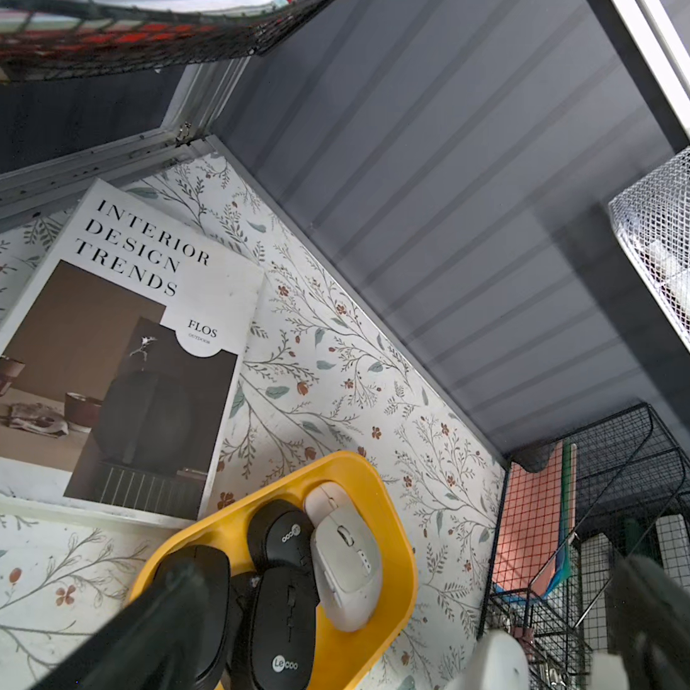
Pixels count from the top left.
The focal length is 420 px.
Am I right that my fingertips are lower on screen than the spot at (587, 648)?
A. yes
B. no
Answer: B
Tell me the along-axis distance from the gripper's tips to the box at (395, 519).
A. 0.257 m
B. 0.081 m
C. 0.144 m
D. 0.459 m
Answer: A
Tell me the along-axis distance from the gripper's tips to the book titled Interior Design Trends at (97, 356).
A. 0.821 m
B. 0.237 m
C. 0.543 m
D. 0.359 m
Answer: B
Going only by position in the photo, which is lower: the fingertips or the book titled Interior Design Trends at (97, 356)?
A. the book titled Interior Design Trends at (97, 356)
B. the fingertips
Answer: B
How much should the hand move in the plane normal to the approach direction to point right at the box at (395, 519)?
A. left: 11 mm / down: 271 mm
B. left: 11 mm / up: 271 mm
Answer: A
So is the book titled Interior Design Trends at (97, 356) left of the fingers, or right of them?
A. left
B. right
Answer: A
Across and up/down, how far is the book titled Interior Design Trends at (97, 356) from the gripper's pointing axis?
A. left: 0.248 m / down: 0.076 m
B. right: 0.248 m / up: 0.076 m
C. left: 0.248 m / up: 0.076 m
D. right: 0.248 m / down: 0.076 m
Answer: A
